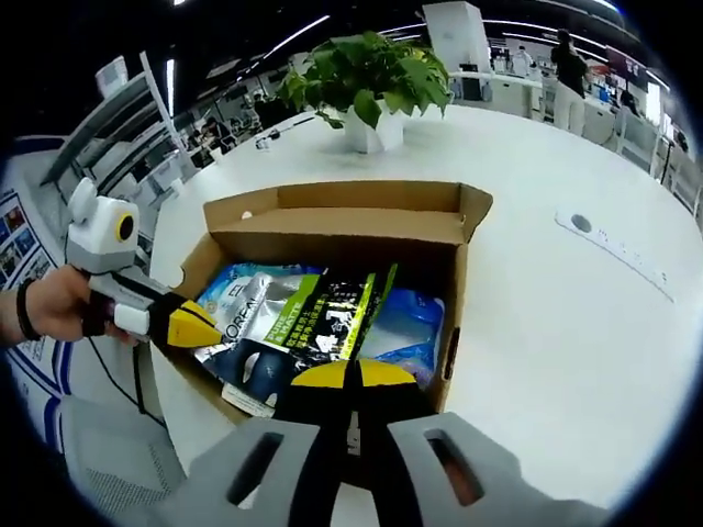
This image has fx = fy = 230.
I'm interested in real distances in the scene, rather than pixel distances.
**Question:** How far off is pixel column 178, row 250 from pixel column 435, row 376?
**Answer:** 61.0 centimeters

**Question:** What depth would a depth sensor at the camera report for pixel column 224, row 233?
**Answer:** 24.4 centimeters

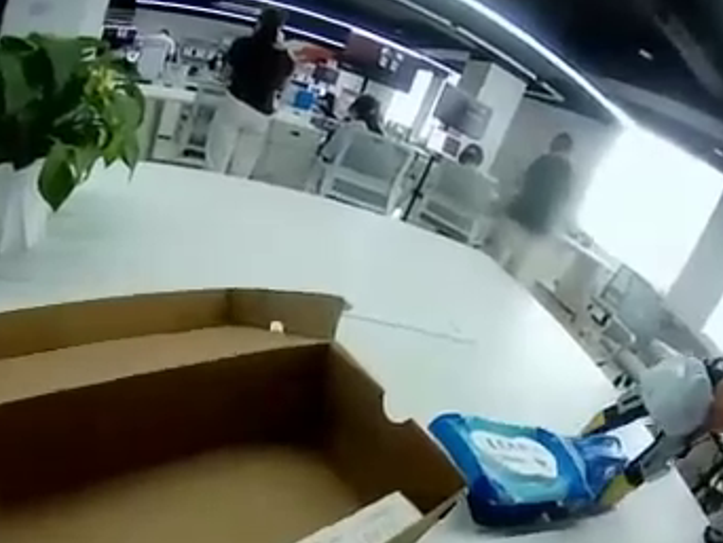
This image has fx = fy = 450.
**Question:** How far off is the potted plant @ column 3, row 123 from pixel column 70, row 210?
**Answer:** 29.7 centimeters

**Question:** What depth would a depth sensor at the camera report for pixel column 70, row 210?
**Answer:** 60.5 centimeters

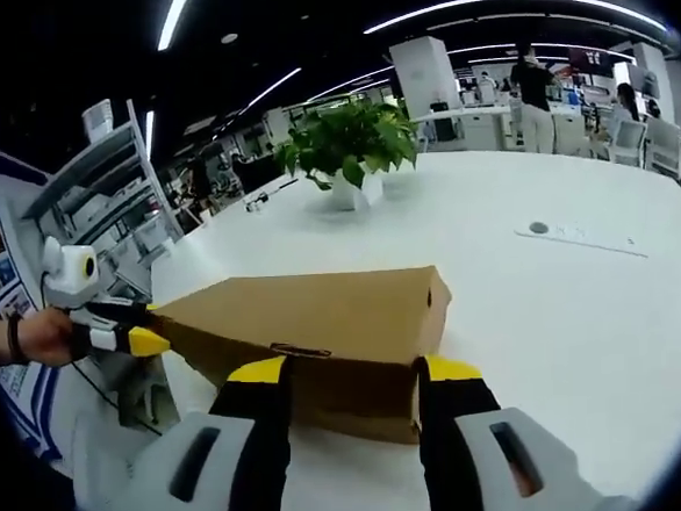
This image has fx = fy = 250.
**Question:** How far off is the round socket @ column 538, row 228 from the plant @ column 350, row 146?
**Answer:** 44.0 centimeters

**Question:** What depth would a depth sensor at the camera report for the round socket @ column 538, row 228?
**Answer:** 33.6 centimeters

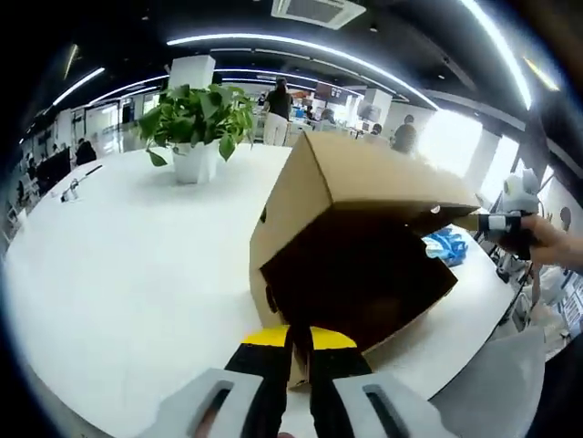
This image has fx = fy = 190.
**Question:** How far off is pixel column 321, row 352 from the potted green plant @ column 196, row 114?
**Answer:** 48.3 centimeters

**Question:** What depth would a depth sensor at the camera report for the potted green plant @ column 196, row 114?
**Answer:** 32.5 centimeters

